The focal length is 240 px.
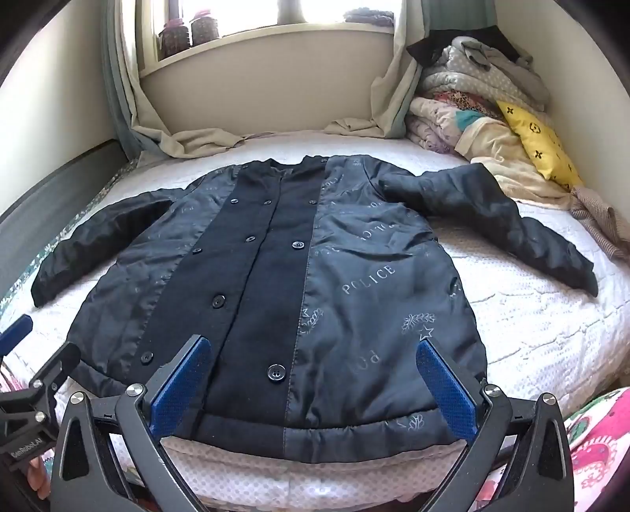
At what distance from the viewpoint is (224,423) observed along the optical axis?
0.15 metres

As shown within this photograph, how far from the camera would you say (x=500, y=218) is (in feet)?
0.87

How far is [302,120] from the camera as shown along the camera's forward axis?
946 mm

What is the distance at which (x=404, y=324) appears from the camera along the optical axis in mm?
197

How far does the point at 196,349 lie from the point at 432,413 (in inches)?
6.31

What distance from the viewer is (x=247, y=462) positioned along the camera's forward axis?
5.48 inches

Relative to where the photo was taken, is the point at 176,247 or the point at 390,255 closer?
the point at 390,255

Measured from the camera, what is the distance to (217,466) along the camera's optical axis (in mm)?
135

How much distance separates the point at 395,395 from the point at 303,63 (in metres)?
1.15

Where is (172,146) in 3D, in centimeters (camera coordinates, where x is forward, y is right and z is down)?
(79.6, -58.1, -51.5)

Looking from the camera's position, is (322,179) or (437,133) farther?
(437,133)

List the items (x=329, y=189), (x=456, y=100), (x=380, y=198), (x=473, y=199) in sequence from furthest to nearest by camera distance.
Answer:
1. (x=456, y=100)
2. (x=329, y=189)
3. (x=380, y=198)
4. (x=473, y=199)

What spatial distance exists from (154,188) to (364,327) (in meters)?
0.78

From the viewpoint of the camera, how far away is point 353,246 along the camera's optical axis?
282mm

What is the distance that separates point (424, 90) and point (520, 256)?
0.82m

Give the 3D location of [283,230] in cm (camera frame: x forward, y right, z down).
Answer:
(34.6, -4.1, -5.6)

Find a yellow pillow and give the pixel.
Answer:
(540, 142)

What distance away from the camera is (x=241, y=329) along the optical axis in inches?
8.39
